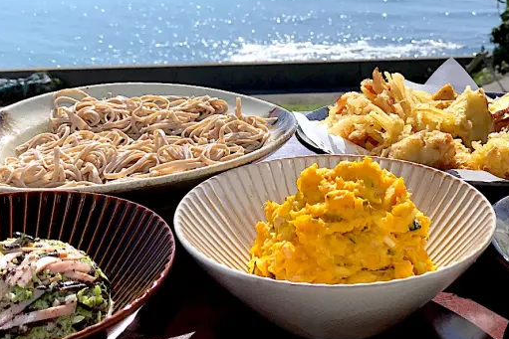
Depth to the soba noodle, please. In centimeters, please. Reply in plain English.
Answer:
Seen from the camera, the soba noodle lies at a depth of 66.6 cm.
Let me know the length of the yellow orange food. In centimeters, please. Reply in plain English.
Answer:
The real-world length of the yellow orange food comes to approximately 8.5 cm.
